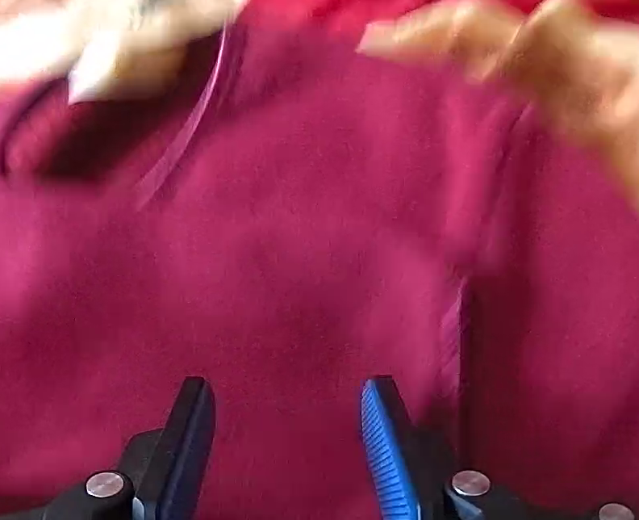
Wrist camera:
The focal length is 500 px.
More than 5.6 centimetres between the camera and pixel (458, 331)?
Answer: yes
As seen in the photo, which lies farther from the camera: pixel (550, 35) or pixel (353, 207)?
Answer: pixel (550, 35)
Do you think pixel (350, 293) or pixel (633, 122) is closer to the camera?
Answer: pixel (350, 293)
